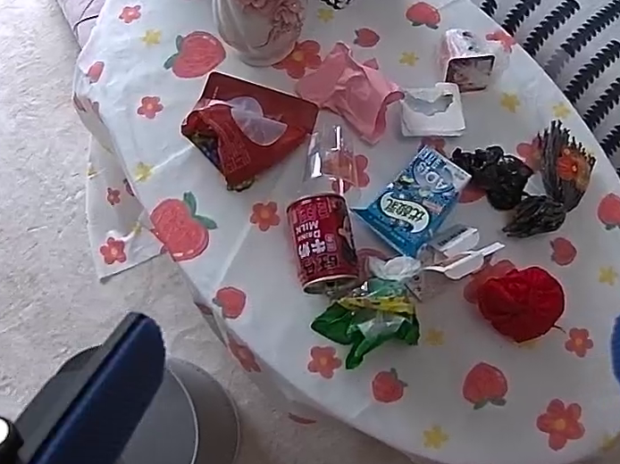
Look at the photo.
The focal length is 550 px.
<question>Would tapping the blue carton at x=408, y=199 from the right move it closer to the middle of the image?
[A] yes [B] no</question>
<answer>A</answer>
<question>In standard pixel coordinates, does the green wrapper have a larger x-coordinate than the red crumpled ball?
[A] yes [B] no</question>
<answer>B</answer>
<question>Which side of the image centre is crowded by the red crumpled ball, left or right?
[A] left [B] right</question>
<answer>B</answer>
